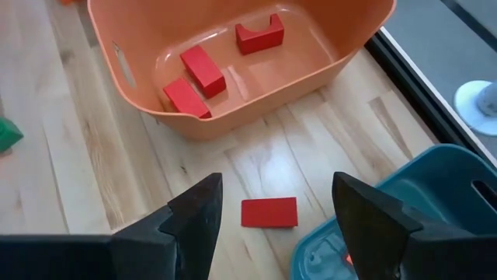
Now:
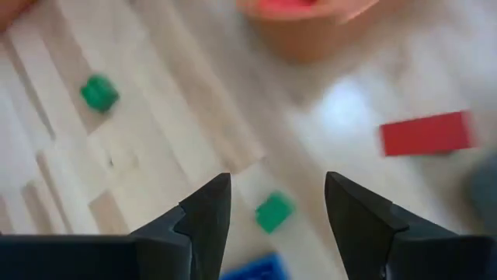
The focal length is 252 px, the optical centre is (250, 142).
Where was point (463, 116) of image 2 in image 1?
[297, 201]
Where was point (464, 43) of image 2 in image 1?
[306, 149]
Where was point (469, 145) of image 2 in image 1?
[297, 224]
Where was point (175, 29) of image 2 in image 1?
[97, 91]
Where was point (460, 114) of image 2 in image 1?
[296, 200]
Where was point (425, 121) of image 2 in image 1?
[272, 201]
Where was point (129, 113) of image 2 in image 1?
[28, 154]
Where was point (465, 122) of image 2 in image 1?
[297, 206]
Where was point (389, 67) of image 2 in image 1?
[256, 156]
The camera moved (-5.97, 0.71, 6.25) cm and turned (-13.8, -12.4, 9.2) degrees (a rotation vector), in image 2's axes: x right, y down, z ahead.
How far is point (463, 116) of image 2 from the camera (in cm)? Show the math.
In image 1: (297, 201)
Lens distortion: small
Corrected for the turn = (297, 201) rotated by (13.8, 12.4, -9.2) degrees = (359, 128)
Shift in x = 359 - 463 = -104 px
Pixels from centre = 359 - 250 = 109 px
Depth = (focal length * move right - pixels from centre * move ahead) / shift = (252 * (-5.97) - 109 * 6.25) / (-104) = (-1504.44 - 681.25) / (-104) = -2185.69 / (-104) = 21.0 cm
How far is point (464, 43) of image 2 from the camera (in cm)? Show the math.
In image 1: (306, 149)
Lens distortion: small
Corrected for the turn = (306, 149) rotated by (13.8, 12.4, -9.2) degrees = (365, 71)
Shift in x = 365 - 464 = -99 px
Pixels from centre = 365 - 250 = 115 px
Depth = (focal length * move right - pixels from centre * move ahead) / shift = (252 * (-5.97) - 115 * 6.25) / (-99) = (-1504.44 - 718.75) / (-99) = -2223.19 / (-99) = 22.5 cm
